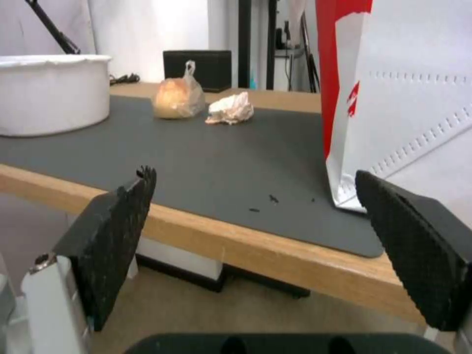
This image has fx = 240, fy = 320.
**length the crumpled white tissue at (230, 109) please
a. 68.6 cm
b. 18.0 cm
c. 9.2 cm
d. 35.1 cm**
c

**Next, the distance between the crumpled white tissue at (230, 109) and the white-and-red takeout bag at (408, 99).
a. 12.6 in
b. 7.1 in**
a

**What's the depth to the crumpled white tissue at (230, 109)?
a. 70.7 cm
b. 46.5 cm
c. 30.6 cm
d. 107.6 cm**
b

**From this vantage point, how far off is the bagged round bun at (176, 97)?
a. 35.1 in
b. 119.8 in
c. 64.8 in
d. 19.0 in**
d

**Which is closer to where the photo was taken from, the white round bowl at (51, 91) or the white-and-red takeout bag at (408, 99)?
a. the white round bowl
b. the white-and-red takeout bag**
b

